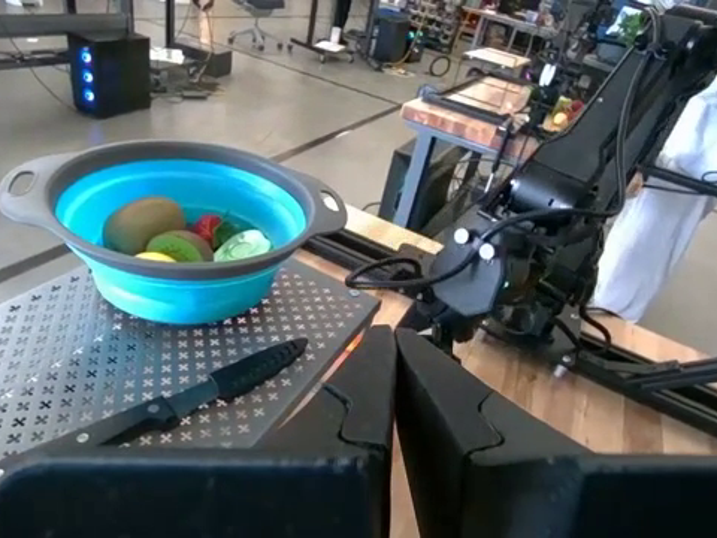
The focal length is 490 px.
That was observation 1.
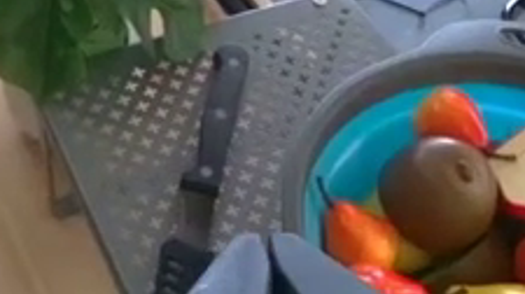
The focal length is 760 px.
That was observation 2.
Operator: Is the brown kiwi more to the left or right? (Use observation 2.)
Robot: right
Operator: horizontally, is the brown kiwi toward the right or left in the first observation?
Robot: left
